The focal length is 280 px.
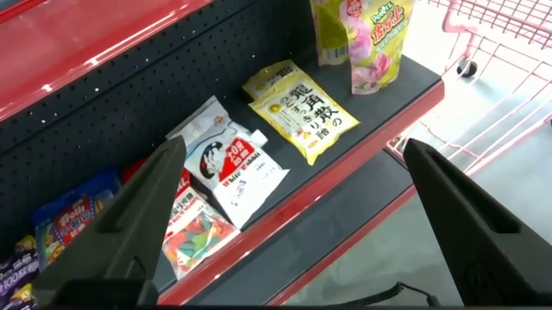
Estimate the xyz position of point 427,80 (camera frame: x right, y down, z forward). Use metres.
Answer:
(0.317, -0.170, 0.593)

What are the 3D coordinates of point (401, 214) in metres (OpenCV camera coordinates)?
(0.417, 0.174, 0.942)

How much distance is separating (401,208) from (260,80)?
25.40 inches

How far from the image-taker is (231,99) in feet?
2.133

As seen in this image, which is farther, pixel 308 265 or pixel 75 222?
pixel 308 265

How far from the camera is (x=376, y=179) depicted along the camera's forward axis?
0.915 m

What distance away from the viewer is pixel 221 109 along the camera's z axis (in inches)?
22.53

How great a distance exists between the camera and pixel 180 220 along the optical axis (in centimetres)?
49.1

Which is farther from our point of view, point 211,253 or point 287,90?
point 287,90

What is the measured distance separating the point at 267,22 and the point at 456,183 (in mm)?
587

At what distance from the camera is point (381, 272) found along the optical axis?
34.22 inches

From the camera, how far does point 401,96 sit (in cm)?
58.3

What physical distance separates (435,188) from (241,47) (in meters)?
0.573

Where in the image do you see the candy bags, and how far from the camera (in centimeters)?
(233, 168), 51.9 centimeters

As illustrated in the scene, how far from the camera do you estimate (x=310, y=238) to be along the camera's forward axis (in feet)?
2.823

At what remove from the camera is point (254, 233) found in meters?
0.506

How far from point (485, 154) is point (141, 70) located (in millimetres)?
1092

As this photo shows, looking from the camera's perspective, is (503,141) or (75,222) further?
(503,141)
